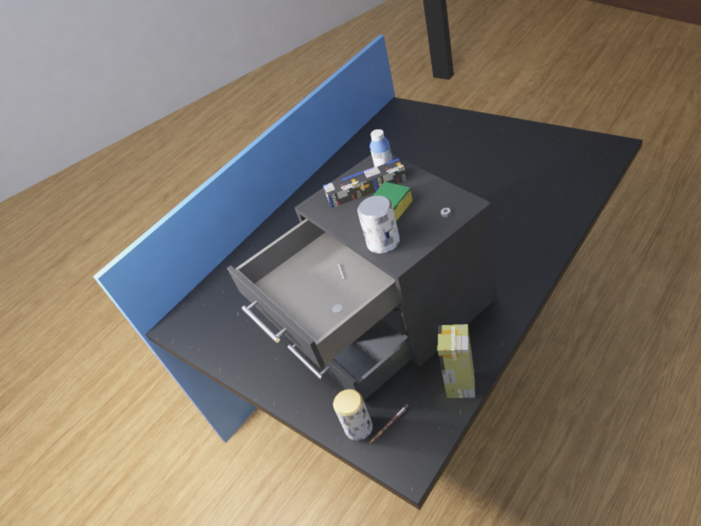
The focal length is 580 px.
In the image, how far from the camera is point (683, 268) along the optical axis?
228.9 centimetres

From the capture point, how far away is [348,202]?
142.5 centimetres

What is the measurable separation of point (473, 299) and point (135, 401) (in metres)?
1.644

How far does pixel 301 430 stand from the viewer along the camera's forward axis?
1387 mm

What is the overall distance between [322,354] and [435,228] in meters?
0.378

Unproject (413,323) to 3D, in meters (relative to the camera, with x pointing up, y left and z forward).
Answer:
(-0.141, -0.145, 1.330)

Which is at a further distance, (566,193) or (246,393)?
(566,193)

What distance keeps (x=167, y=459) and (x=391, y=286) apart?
56.03 inches

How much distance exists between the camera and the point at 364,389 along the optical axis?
4.488 feet

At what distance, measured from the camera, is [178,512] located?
2.044 metres

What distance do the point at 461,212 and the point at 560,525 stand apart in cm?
107.4

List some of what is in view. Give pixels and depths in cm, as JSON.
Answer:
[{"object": "can", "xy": [378, 223], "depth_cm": 120.8}, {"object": "box", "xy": [456, 360], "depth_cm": 124.7}, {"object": "bottle", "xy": [380, 148], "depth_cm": 142.0}]

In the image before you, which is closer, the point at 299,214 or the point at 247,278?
the point at 247,278

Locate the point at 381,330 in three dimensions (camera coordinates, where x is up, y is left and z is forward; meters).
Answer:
(-0.180, -0.082, 1.523)

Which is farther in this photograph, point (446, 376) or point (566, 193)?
point (566, 193)

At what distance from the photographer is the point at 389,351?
1472 millimetres

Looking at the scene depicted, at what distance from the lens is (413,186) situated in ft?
4.639

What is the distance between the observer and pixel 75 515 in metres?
2.127
